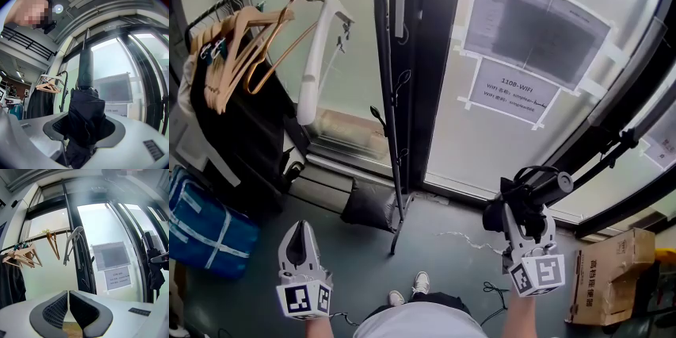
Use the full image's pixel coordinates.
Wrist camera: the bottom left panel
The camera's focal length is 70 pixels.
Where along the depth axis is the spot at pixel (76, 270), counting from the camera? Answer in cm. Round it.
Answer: 64 cm
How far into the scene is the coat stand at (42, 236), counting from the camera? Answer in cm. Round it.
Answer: 48 cm
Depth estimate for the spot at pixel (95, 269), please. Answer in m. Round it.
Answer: 0.73 m
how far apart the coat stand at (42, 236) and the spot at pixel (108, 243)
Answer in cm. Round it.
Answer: 73 cm
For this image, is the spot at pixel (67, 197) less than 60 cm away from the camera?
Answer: No
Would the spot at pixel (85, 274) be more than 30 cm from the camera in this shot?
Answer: Yes
